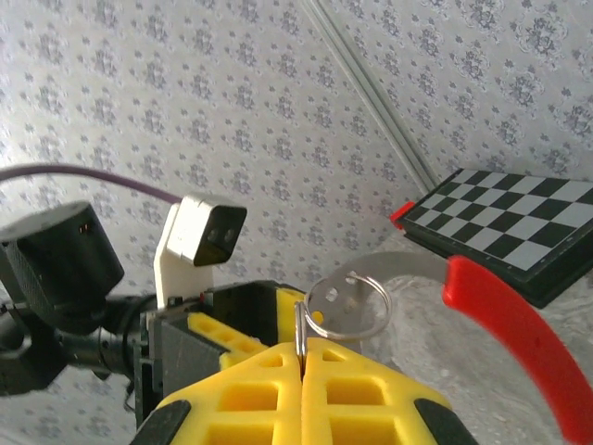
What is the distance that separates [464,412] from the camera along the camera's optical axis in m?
0.38

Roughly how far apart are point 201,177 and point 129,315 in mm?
515

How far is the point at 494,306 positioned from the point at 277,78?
2.395 ft

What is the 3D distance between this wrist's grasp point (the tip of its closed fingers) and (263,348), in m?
0.08

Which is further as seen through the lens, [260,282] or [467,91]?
[467,91]

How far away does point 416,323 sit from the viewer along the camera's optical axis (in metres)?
0.53

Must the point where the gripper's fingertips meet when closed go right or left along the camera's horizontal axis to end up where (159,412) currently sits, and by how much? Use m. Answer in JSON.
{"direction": "left", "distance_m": 0.025}

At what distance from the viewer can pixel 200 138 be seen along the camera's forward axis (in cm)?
72.0

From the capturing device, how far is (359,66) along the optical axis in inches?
30.87

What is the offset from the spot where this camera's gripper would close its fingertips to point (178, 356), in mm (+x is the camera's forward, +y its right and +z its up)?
(69, -55, -25)

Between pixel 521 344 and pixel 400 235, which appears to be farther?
pixel 400 235

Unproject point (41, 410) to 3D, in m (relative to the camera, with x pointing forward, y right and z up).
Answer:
(0.669, -0.479, -0.349)

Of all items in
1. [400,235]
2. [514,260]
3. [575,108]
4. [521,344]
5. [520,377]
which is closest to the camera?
[521,344]

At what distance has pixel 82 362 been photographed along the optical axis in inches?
9.85

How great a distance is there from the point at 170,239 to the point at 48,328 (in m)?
0.12

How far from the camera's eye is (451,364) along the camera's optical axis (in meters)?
0.43

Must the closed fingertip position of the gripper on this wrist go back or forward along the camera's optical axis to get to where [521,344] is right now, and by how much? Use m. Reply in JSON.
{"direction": "forward", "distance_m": 0.025}

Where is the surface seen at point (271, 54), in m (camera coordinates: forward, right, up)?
(0.748, -0.054, 0.350)

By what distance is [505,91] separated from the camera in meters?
0.56

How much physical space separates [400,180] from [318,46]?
1.164 feet

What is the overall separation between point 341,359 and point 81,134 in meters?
0.73

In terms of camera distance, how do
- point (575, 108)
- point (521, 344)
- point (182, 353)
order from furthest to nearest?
point (575, 108)
point (182, 353)
point (521, 344)

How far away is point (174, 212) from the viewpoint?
0.746 feet

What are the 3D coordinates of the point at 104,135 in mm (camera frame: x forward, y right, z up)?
(668, -360, 162)

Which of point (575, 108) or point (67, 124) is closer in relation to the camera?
point (575, 108)

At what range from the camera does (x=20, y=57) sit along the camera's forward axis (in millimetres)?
620

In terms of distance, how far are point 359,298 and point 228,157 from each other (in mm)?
677
